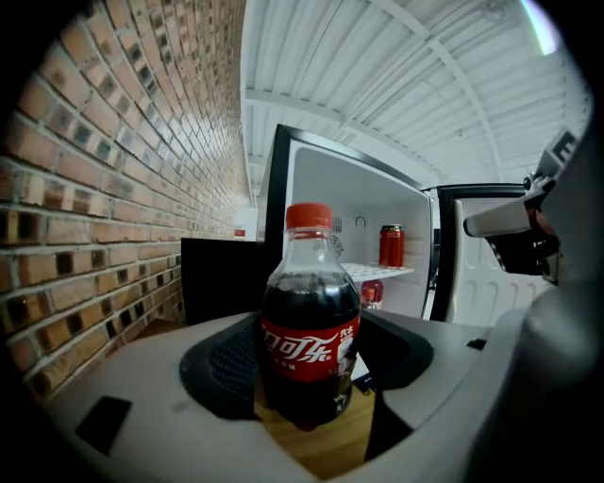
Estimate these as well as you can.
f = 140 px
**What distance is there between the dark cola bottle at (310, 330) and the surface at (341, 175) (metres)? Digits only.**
0.246

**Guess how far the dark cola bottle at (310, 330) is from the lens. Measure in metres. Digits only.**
0.075

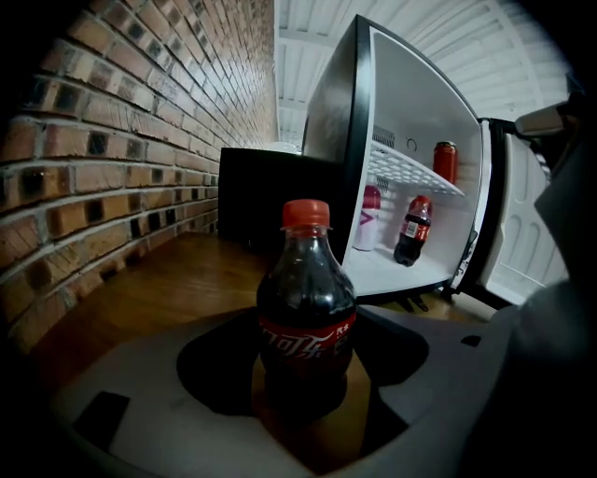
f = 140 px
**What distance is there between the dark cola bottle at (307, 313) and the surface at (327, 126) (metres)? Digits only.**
0.240

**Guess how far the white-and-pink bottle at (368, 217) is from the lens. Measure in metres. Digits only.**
0.305

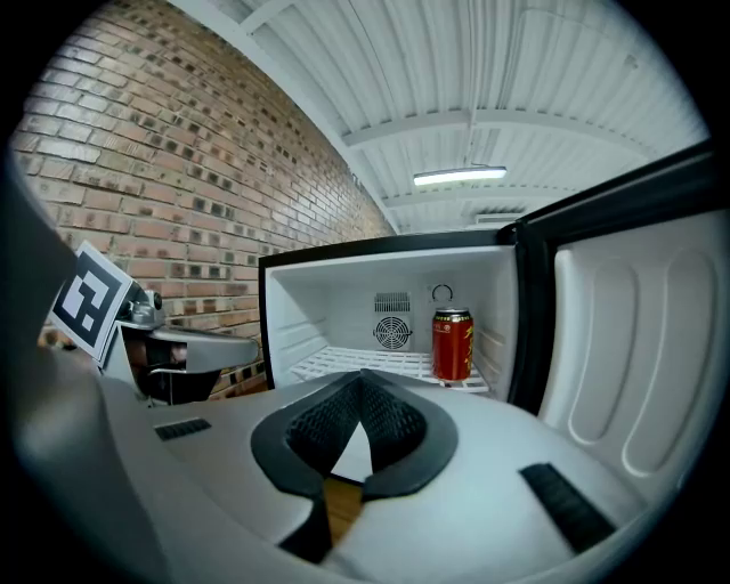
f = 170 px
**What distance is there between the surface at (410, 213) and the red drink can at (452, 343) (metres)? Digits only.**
3.475

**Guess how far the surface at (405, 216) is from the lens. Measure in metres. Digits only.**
3.339

